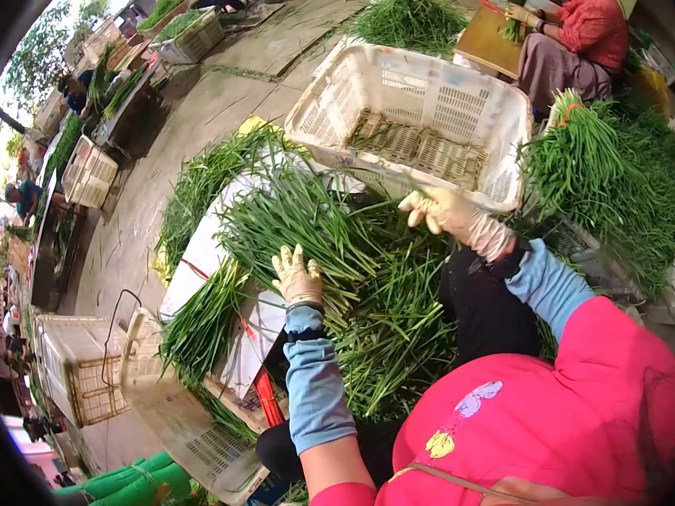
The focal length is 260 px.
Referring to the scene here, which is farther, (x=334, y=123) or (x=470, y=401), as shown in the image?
(x=334, y=123)

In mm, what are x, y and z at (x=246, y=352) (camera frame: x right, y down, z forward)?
(-241, 261, 616)

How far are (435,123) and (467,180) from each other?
0.907 feet

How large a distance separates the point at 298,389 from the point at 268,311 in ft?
0.96

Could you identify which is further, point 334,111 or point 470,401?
point 334,111

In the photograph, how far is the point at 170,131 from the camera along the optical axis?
127.1 centimetres

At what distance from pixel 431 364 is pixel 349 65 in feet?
3.24

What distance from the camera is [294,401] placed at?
34.5cm

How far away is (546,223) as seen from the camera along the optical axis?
598 mm

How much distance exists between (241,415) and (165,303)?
430mm

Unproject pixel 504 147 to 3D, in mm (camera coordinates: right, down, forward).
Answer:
(562, -355, 691)

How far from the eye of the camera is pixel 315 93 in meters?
0.71

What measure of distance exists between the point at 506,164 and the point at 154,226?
1613 mm

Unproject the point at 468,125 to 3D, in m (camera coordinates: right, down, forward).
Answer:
(0.513, -0.505, 0.841)

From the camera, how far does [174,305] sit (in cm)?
68.2

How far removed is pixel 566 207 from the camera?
1.481 ft

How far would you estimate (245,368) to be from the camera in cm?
60.9

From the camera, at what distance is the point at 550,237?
64.3 cm

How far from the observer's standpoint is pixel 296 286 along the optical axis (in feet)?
1.63

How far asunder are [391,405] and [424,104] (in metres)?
1.03
